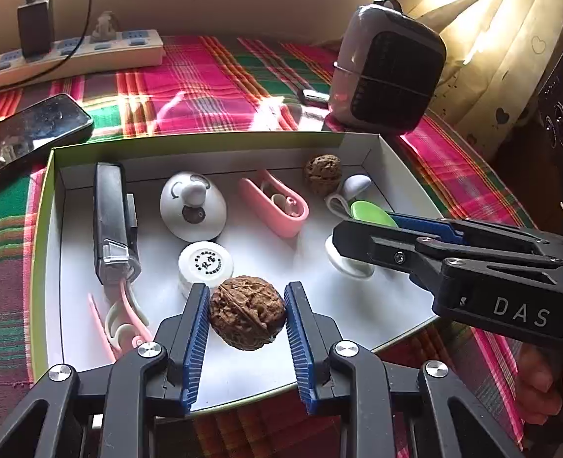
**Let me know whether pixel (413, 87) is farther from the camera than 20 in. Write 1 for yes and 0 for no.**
0

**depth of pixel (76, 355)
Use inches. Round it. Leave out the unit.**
4

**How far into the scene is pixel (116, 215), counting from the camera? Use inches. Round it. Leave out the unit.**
5

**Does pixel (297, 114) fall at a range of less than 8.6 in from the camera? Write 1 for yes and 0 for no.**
0

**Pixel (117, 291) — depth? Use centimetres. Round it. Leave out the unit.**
12

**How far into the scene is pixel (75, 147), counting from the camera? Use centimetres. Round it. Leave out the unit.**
14

